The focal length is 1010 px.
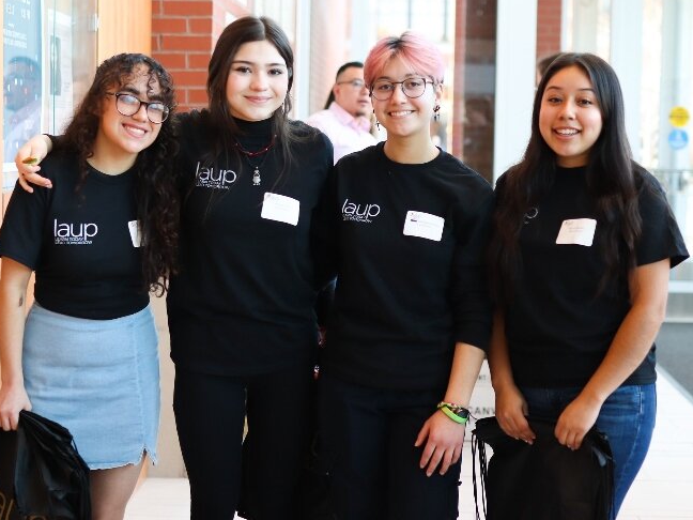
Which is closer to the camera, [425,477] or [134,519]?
[425,477]

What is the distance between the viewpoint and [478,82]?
20.1ft

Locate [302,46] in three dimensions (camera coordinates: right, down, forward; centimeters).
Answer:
(-32, -156, 735)

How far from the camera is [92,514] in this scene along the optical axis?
253cm

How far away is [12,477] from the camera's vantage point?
2.23 m

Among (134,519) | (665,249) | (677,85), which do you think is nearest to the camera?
(665,249)

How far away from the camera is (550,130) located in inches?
91.8

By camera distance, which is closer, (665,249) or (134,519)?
(665,249)

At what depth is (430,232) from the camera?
2.32m

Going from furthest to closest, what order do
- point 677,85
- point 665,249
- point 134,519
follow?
point 677,85
point 134,519
point 665,249

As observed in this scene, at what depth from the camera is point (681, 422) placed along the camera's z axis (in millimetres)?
5702

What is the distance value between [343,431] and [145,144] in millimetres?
823

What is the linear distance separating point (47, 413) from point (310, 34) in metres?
5.62

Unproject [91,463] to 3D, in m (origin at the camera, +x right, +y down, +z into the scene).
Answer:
(-0.62, 0.50, 2.46)

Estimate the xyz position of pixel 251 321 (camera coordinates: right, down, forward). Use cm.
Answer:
(-23, 15, 245)

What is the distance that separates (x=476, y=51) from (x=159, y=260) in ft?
13.5

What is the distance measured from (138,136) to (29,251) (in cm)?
37

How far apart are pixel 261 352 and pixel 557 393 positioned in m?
0.72

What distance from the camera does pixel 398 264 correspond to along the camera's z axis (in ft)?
7.66

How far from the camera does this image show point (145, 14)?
4.55m

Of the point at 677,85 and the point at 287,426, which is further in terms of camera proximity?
the point at 677,85

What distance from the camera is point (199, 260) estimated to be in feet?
8.07

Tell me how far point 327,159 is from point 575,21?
272 inches
